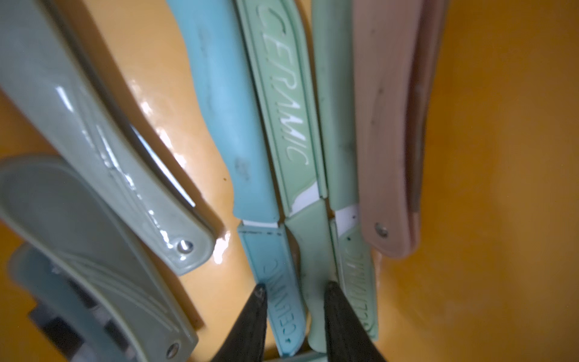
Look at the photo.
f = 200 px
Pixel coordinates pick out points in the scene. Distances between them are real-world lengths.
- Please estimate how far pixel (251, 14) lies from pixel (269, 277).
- The vector from pixel (251, 14) to pixel (269, 277) has a length of 91 millimeters.
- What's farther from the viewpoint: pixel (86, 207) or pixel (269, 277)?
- In this photo, of pixel (86, 207) and pixel (269, 277), the more distant one is pixel (269, 277).
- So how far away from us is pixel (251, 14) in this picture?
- Pixel (251, 14) lies at roughly 59 millimeters from the camera.
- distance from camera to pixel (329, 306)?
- Pixel (329, 306) appears at a camera distance of 81 millimeters.
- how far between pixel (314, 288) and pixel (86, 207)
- Measured in 3D, the distance from pixel (314, 288) to pixel (86, 207) is 92 millimeters.
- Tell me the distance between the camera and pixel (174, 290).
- Pixel (174, 290) has a depth from the camera of 94 millimeters.
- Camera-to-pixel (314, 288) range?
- Seen from the camera, pixel (314, 288) lies at a depth of 94 millimeters.
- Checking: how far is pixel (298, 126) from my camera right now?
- Relative to the camera, pixel (298, 126) sits at a depth of 71 millimeters.
